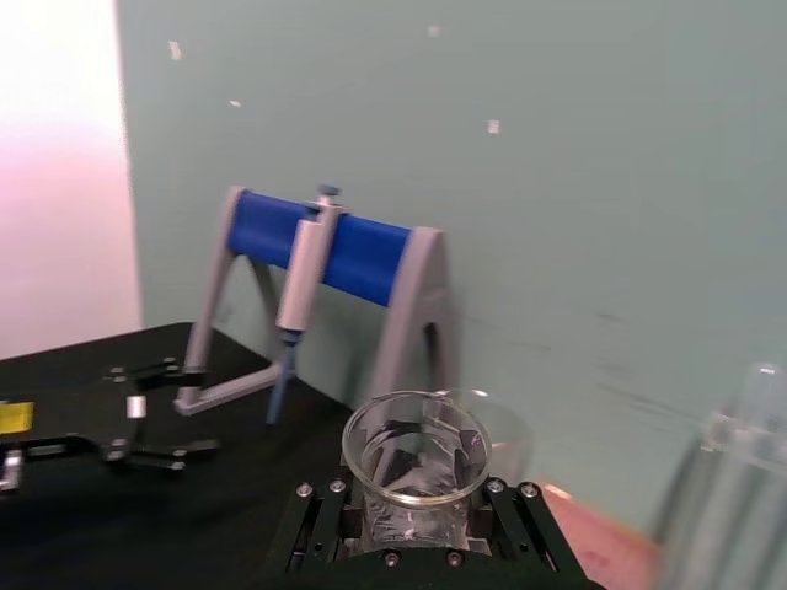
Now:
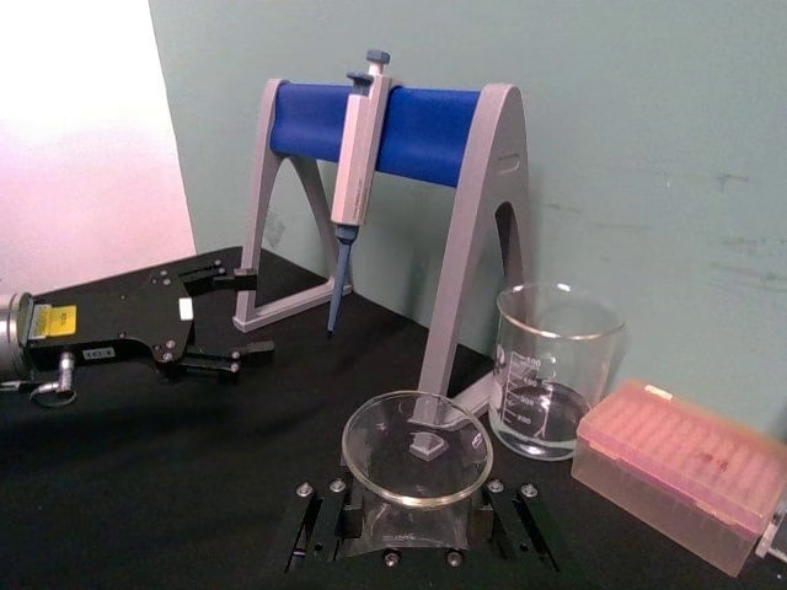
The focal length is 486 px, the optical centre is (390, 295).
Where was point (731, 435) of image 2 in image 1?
[614, 531]
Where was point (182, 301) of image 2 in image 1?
[132, 399]
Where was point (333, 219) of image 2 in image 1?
[280, 323]
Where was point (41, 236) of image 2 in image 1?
out of view
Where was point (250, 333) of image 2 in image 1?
[194, 419]
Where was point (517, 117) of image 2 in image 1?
[441, 256]
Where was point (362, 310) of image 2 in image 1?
[304, 396]
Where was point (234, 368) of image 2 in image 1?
[178, 466]
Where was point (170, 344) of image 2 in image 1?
[117, 442]
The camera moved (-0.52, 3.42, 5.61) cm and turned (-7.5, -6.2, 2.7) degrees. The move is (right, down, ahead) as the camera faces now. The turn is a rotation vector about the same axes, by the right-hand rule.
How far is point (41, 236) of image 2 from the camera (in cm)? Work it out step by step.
Same point in image 1: out of view, so can't triangulate
Depth ~ 89.6 cm
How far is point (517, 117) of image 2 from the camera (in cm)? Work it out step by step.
Same point in image 1: (441, 256)
Lens distortion: small
With the camera's turn undone = (441, 256) rotated by (7.5, 6.2, -2.7) degrees = (493, 186)
Parallax in y = 186 - 117 = 69 px
Pixels from centre = 186 - 295 = -109 px
Depth = (focal length * move down - pixels from centre * move ahead) / parallax = (486 * 3.42 - (-109) * 5.61) / 69 = (1662.12 - (-611.49)) / 69 = 2273.61 / 69 = 33.0 cm
